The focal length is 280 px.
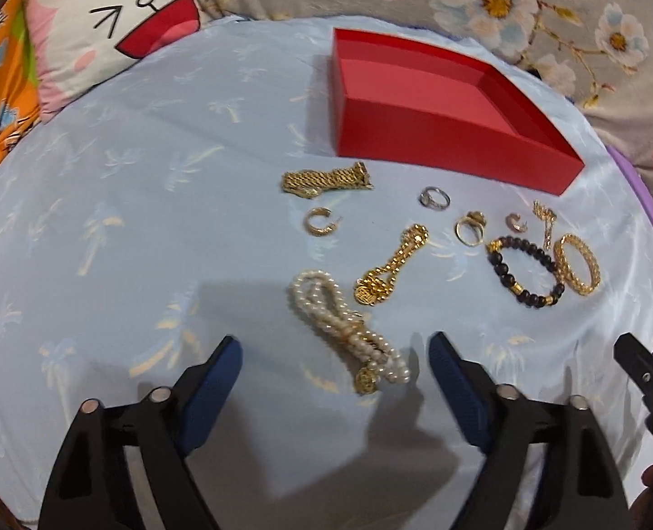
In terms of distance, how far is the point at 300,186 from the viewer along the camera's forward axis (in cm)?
16.5

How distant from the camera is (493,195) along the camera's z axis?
0.19 meters

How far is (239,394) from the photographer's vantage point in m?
0.11

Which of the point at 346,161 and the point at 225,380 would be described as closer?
the point at 225,380

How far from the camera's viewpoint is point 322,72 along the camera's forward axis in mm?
275

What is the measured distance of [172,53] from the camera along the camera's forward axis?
12.14 inches

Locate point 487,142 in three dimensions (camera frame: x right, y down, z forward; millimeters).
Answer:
(120, -91, 168)

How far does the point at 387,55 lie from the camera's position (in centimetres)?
29.6

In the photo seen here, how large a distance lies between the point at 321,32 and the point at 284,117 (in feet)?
0.96

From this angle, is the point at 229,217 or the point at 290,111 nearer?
the point at 229,217

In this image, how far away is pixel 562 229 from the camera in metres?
0.18

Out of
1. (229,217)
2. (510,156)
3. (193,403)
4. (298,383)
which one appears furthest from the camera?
(510,156)

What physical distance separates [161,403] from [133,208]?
0.468 feet

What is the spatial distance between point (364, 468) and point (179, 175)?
205mm

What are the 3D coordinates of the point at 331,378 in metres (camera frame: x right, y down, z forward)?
(0.002, 0.050, 0.116)

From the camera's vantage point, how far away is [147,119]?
0.21 m

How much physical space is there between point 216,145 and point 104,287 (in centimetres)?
13.0

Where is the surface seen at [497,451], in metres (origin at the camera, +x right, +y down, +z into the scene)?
(0.040, 0.044, 0.045)

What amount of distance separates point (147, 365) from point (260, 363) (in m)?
0.06

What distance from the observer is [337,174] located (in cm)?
16.9

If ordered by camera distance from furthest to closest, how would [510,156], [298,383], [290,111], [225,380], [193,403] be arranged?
[290,111] → [510,156] → [298,383] → [225,380] → [193,403]

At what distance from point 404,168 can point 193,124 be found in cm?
18.3

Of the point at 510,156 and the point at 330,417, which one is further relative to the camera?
the point at 510,156
